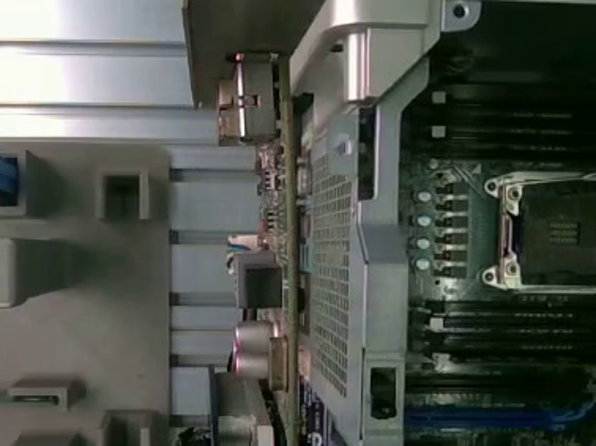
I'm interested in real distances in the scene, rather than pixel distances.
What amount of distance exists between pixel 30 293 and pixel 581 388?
1.101 ft

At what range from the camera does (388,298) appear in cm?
23.7

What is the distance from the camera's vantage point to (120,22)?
0.391 m

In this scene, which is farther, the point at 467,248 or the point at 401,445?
the point at 467,248

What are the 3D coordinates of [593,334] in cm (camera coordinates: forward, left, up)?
(40.6, -18.3, -7.0)

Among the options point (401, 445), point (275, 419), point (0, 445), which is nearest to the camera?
point (275, 419)

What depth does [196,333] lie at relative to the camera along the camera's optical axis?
1.283 feet

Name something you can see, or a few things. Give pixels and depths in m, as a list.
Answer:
- case wall [330,246]: 0.301 m
- gpu [264,358]: 0.135 m

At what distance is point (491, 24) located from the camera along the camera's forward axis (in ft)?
0.917

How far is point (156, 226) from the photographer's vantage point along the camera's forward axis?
385mm

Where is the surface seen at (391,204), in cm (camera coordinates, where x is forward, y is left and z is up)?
(25.4, -3.7, 0.7)

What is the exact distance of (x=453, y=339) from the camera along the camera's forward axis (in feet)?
1.287

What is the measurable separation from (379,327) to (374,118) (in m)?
0.083

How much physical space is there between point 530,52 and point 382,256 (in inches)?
6.23

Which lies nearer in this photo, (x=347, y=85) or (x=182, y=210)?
(x=347, y=85)

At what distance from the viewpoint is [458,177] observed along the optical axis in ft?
1.310

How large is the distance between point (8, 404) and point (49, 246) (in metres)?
0.106

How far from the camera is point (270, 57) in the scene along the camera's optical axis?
127 mm
